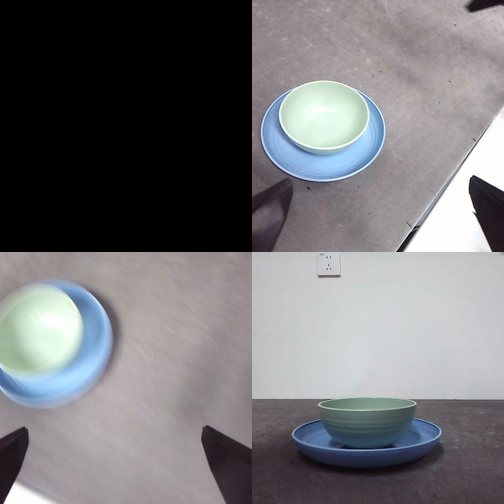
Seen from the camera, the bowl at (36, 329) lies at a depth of 0.39 meters.
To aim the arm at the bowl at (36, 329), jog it 0.13 meters to the left and 0.00 meters up.
